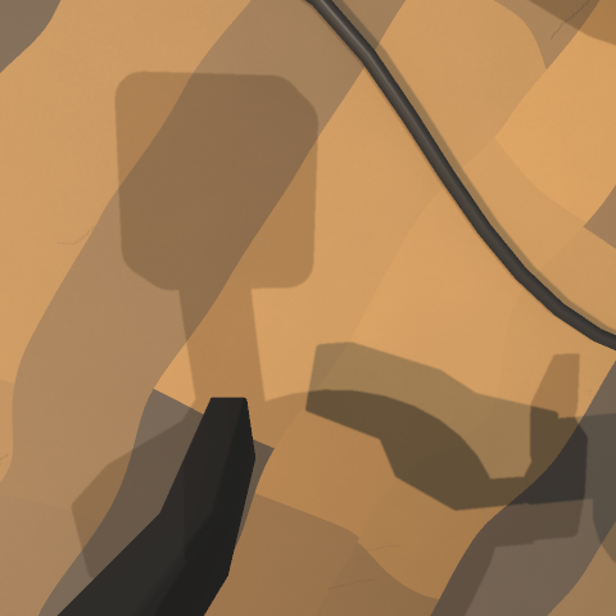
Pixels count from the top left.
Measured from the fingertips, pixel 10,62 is 110 mm away.
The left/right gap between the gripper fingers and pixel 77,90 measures 73 mm left.
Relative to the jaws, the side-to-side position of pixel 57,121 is 77 mm left.
